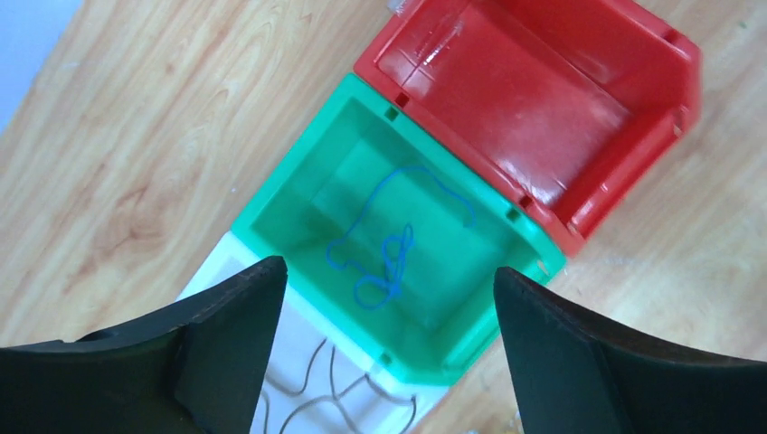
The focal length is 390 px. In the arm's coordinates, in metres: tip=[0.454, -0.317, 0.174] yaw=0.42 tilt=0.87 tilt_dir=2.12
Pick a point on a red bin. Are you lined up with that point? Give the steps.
Red bin: at (550, 85)
Spot straight below the gripper: (420, 242)
Error right in the picture: about 0.092 m
Error up in the picture: about 0.117 m
Picture right, in the arm's axes = (cos(yaw), sin(yaw)) = (cos(0.42), sin(0.42)) = (0.913, 0.408)
Picture up, in the arm's axes = (-sin(yaw), cos(yaw)) = (-0.408, 0.913)
Move = error right * picture right + error up * picture up = 0.092 * (0.913, 0.408) + 0.117 * (-0.408, 0.913) = (0.036, 0.144) m
Goal = tip + move = (0.454, -0.317) + (0.036, 0.144) = (0.490, -0.173) m
Length of the move = sqrt(0.036^2 + 0.144^2) = 0.148 m
Lined up (within 0.02 m)? 0.148 >= 0.02, so no
